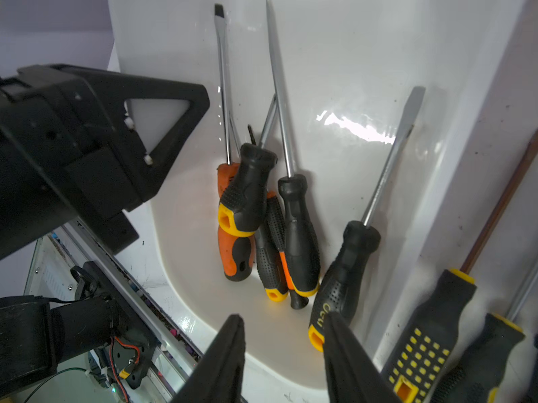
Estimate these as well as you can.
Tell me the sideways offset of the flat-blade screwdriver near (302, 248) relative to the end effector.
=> right by 1.3 centimeters
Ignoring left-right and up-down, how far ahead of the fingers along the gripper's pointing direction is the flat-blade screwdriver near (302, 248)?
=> ~6.5 centimeters
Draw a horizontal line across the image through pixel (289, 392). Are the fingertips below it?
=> no
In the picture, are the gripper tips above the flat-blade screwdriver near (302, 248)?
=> no
